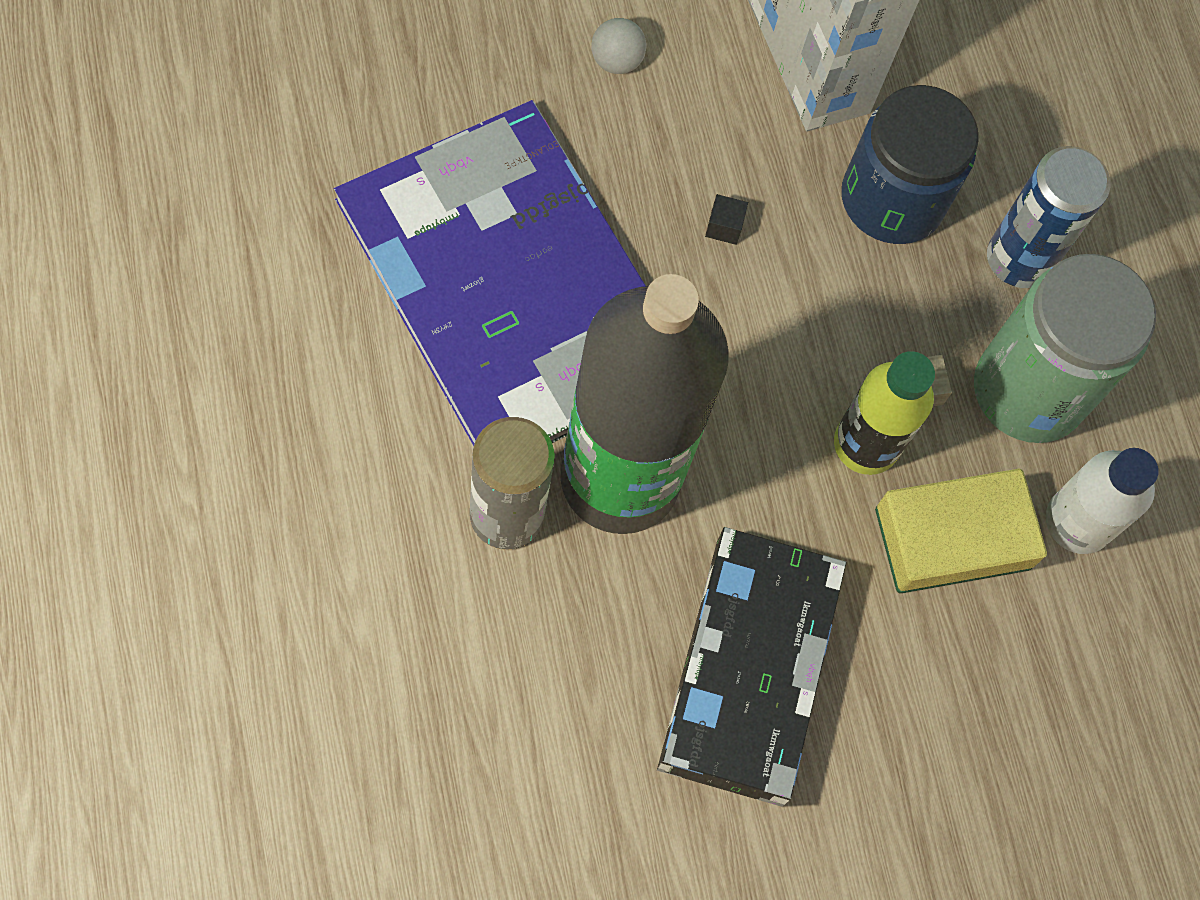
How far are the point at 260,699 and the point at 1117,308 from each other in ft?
2.10

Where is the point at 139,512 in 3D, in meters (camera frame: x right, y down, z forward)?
(-0.324, 0.044, 1.287)

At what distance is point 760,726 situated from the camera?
123.5 centimetres

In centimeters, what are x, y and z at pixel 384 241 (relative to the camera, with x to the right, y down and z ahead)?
(-15.9, -15.4, 135.2)

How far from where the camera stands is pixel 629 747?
1260mm

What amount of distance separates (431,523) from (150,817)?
0.905 ft

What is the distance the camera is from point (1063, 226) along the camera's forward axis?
4.269 feet

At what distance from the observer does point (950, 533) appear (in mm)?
1292

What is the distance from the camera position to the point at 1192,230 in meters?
1.43

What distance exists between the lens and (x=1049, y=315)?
1227mm

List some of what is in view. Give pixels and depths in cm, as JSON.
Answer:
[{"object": "jar", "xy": [1065, 347], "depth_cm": 122.1}, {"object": "sponge", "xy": [960, 530], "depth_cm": 129.3}]

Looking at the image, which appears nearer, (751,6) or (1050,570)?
(1050,570)

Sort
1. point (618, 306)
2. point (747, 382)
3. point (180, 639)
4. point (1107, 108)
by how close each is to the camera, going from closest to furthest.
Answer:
point (618, 306) → point (180, 639) → point (747, 382) → point (1107, 108)

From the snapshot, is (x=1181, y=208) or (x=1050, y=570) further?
(x=1181, y=208)

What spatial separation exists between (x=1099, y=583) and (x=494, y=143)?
21.84 inches

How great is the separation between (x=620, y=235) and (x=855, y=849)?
48.5 centimetres

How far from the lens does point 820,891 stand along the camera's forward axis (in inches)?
48.71

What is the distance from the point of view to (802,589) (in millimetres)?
1270
